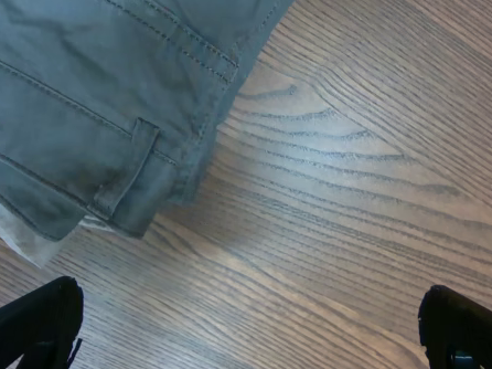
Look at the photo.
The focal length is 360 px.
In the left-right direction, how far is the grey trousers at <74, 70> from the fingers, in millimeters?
Maybe 77 millimeters left.
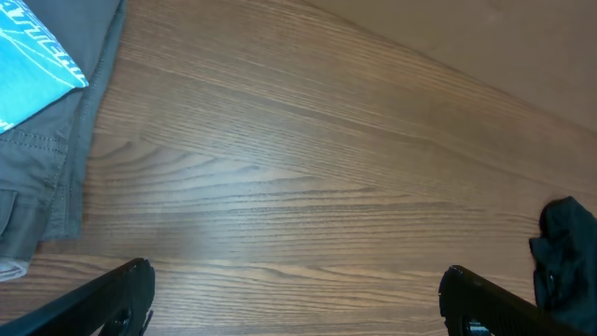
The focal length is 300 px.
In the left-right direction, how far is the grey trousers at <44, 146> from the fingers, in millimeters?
Maybe 198 millimeters left.
